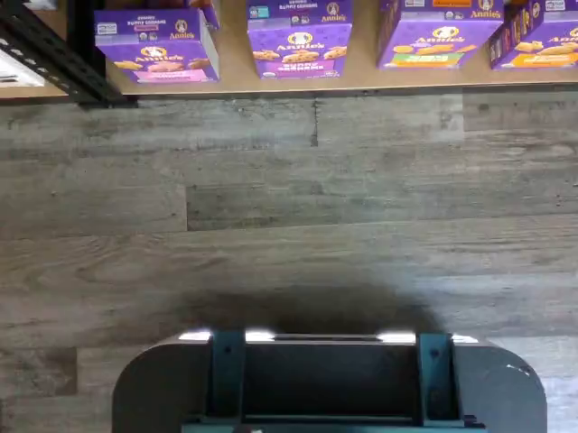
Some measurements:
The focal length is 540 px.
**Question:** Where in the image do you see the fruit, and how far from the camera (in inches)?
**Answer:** I can't see the fruit here.

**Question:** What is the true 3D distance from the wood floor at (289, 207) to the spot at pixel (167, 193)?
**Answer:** It comes to 8.7 inches.

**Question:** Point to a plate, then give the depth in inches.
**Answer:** I don't see any plate in this image.

